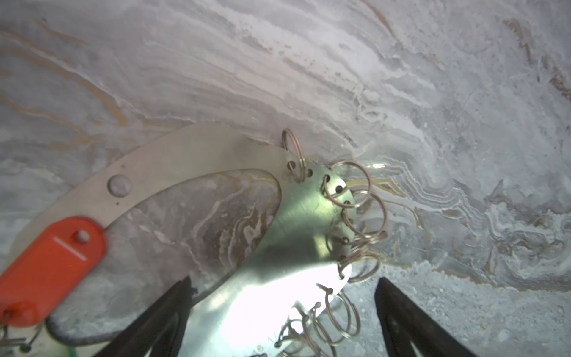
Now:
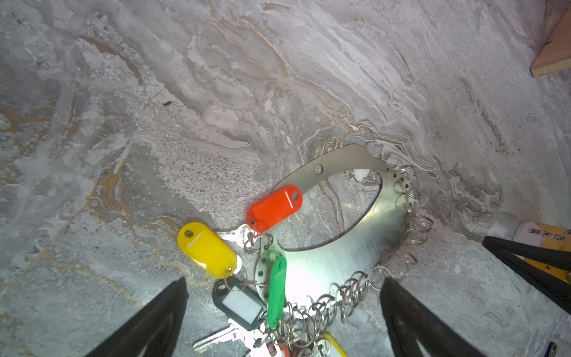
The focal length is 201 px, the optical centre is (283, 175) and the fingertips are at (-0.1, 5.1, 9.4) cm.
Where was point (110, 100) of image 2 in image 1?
out of view
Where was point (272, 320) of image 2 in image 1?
out of view
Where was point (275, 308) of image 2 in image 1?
out of view
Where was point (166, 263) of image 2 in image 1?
out of view
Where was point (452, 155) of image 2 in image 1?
[492, 170]
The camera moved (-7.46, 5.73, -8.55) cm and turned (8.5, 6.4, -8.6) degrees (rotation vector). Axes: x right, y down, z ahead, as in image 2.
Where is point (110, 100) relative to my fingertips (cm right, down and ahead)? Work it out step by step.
Same point in image 1: out of view, so can't triangulate
Estimated depth ≈ 12.8 cm
Right of the camera ≈ -11.1 cm
Down from the camera ≈ -4.5 cm
From the fingertips = (right, down, depth) - fingertips = (-11.1, -4.5, 12.8) - (-0.1, 5.1, 9.4) = (-11.0, -9.6, 3.4) cm
If I closed now, would that point be between the fingertips? no
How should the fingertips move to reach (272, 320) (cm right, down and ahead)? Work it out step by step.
Same point in image 1: out of view, so can't triangulate
Estimated depth ≈ 15.2 cm
Right of the camera ≈ -0.8 cm
Down from the camera ≈ 10.3 cm
From the fingertips = (right, down, depth) - fingertips = (-0.8, 10.3, 15.2) - (-0.1, 5.1, 9.4) = (-0.7, 5.2, 5.8) cm
If I closed now, would that point be between the fingertips? no
